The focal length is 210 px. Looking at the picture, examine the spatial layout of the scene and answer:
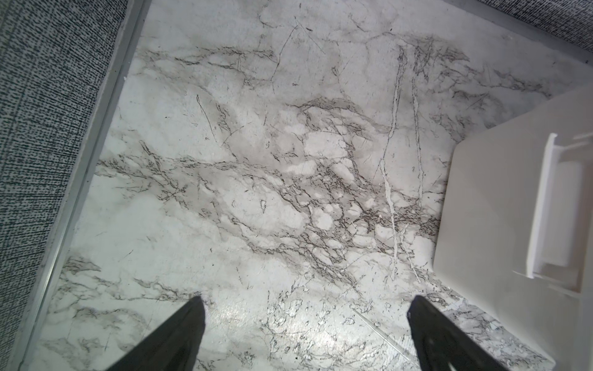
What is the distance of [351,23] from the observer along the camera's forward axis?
288 mm

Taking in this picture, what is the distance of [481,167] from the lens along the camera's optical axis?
9.43 inches

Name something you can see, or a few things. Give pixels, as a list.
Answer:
- thin clear rod (375, 329)

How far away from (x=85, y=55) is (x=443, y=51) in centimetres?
49.6

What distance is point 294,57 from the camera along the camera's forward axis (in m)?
0.280

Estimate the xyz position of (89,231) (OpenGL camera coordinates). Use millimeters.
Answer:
(-266, -47, -254)

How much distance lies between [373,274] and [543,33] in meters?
0.456

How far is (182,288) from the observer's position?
10.34 inches

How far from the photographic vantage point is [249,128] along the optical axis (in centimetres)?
27.3

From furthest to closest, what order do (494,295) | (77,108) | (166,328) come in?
(77,108) > (494,295) > (166,328)

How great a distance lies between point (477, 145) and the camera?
0.252m

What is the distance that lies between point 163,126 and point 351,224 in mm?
272

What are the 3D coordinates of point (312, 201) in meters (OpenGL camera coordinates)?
(0.009, -0.015, -0.279)

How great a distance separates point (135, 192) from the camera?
0.259 metres

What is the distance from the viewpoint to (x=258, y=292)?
271 millimetres

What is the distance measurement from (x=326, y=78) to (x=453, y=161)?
208 millimetres

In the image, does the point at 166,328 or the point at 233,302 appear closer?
the point at 166,328

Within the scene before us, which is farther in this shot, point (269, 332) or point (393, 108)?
point (393, 108)
